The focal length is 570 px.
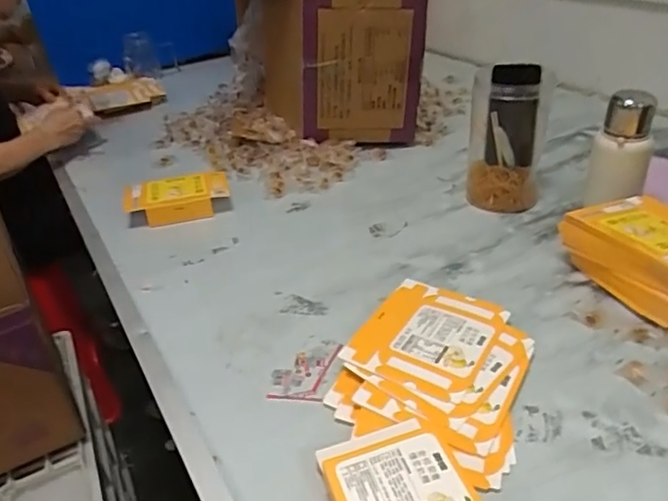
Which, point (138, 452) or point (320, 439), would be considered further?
point (138, 452)

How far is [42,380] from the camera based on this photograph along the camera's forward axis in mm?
766

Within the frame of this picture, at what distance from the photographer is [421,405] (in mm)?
563

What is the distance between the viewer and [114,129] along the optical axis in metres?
1.293

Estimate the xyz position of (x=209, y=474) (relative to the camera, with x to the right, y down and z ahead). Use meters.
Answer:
(-0.114, 0.205, 0.527)

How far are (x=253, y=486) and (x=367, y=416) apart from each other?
0.410 feet

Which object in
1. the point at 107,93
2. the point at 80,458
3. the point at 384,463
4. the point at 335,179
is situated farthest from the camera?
the point at 107,93

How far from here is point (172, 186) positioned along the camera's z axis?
0.949 meters

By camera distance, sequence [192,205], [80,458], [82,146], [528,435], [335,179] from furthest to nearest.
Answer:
[82,146]
[335,179]
[192,205]
[80,458]
[528,435]

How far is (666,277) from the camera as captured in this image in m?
0.623

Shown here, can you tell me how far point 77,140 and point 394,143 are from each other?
25.22 inches

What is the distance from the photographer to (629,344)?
0.638 metres

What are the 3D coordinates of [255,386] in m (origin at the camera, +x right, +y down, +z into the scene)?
(-0.084, 0.147, 0.620)

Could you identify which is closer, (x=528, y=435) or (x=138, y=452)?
(x=528, y=435)

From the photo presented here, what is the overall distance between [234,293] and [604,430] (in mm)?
458

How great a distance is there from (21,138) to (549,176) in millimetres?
979

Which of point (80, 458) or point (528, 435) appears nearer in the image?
point (528, 435)

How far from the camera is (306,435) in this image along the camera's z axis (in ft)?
1.838

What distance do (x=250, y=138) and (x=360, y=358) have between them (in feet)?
2.044

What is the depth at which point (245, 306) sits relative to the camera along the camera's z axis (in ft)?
2.405

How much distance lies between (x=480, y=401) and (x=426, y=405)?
0.053 meters

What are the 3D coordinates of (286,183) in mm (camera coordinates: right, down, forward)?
(-84, -117, 1009)

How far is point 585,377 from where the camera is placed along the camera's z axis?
60.1cm
